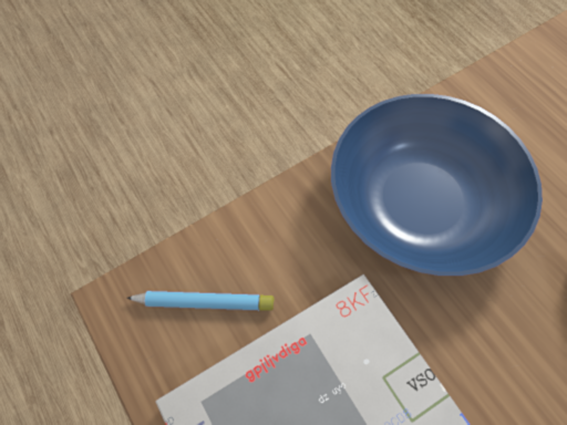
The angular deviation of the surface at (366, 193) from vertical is 59 deg.
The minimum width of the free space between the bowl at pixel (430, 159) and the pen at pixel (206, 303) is 76 mm.
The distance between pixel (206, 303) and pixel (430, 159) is 220 mm.
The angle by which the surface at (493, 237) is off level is 44 deg.
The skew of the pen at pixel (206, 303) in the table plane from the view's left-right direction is 2 deg.
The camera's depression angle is 64 deg.
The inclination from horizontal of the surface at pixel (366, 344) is 0 deg.
